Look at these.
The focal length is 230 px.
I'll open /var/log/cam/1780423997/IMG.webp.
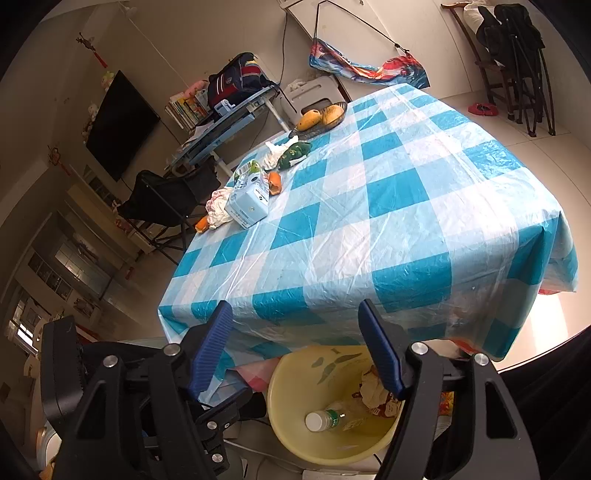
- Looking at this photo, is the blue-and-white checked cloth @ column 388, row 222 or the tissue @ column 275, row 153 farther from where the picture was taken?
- The tissue.
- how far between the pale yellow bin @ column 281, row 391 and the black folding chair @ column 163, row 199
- 40.4 inches.
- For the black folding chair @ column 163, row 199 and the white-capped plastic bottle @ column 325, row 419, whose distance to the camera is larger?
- The black folding chair.
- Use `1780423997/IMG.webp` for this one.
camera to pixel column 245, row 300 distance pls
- 8.1 inches.
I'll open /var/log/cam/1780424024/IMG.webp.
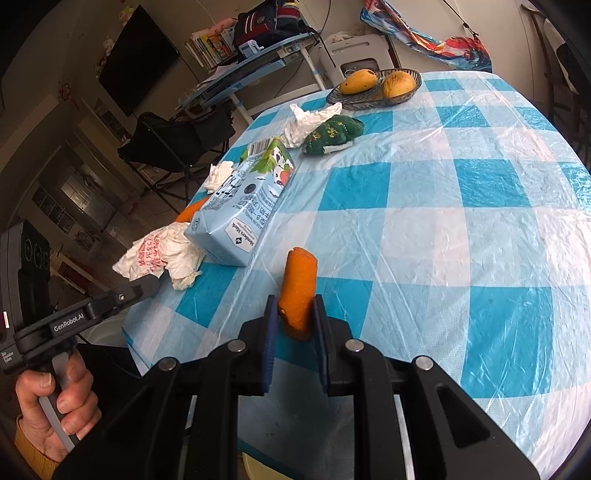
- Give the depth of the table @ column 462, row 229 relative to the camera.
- 4.2 inches.
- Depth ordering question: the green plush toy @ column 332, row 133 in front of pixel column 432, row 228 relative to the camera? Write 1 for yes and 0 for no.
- 0
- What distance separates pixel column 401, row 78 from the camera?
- 8.1 inches.
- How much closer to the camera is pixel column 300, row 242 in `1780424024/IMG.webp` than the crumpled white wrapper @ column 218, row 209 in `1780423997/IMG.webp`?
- 7.4 inches.
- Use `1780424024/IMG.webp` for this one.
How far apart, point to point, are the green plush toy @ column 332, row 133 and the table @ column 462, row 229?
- 6.0 inches.
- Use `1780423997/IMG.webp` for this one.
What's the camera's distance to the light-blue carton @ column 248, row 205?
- 11.1 inches.
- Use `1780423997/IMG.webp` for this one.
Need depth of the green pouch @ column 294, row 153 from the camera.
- 14.0 inches.
